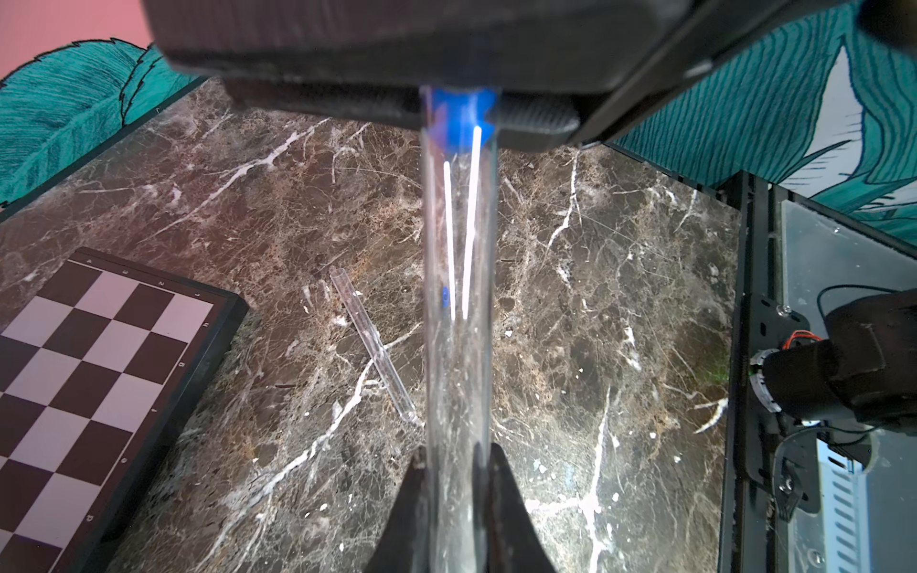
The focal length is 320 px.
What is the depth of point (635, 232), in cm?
41.2
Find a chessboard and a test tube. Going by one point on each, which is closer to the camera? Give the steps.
Chessboard: at (112, 349), depth ≈ 24.9 cm
Test tube: at (364, 325), depth ≈ 31.3 cm
Comparison: 24.9 < 31.3
Closer: chessboard
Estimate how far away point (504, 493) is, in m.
0.068
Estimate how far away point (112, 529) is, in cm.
21.5
